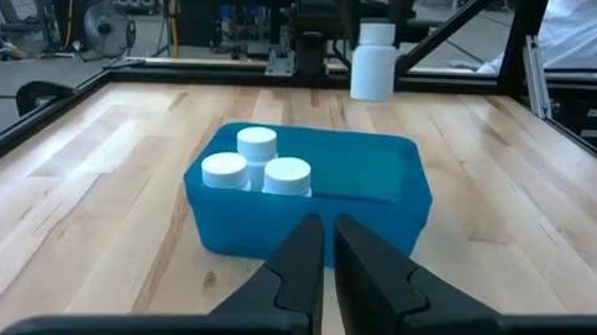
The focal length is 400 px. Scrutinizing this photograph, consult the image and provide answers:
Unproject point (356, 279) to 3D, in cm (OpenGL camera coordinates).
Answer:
(1.1, -2.2, -7.9)

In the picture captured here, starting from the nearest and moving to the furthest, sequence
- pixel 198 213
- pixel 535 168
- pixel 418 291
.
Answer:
pixel 418 291 < pixel 198 213 < pixel 535 168

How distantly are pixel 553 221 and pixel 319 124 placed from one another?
1.096 ft

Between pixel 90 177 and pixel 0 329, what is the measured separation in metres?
0.203

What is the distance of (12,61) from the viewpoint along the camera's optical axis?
3.406 m

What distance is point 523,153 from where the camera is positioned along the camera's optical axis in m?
0.557

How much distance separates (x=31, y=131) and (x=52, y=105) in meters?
0.074

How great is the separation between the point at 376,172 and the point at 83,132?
0.407m

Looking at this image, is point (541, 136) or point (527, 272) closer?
point (527, 272)

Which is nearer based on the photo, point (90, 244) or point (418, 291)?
point (418, 291)

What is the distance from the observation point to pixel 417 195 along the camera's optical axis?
0.336 m

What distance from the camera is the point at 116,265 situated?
328mm

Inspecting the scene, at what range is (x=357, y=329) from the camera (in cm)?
8.0

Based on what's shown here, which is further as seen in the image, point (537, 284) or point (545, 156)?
point (545, 156)

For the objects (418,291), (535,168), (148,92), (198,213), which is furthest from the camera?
(148,92)

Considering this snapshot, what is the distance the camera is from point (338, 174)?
42.0 centimetres

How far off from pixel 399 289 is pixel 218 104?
25.10 inches

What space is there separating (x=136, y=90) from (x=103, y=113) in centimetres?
11.5

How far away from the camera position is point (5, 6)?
3341 mm

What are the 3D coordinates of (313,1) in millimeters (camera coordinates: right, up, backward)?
(24, 265, -636)

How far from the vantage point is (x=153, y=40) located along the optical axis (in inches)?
135.95

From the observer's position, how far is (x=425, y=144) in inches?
22.48

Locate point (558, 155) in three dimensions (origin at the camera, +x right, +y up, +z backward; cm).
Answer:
(36.3, 1.7, -56.1)
